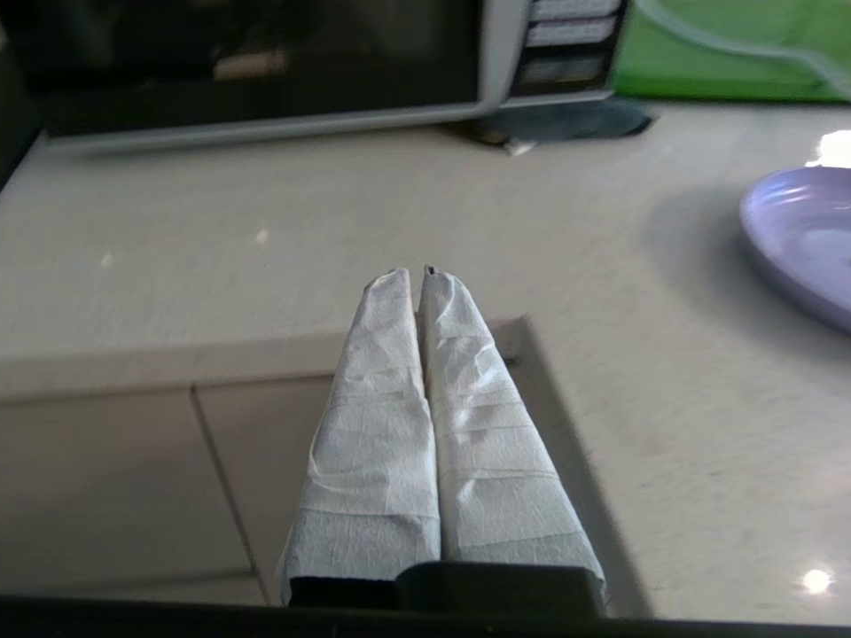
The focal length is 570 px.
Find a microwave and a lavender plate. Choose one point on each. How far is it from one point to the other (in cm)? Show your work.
Microwave: pixel (149, 72), depth: about 42.6 cm
Lavender plate: pixel (827, 215), depth: about 42.2 cm
Gap across the image: about 52.1 cm
Depth gap = 42.6 - 42.2 = 0.4 cm
Total distance = sqrt(gap across the image^2 + depth gap^2) = sqrt(52.1^2 + 0.4^2) = 52.1 cm
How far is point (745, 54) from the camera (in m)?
0.569
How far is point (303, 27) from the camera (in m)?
0.418
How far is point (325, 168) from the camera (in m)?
0.477
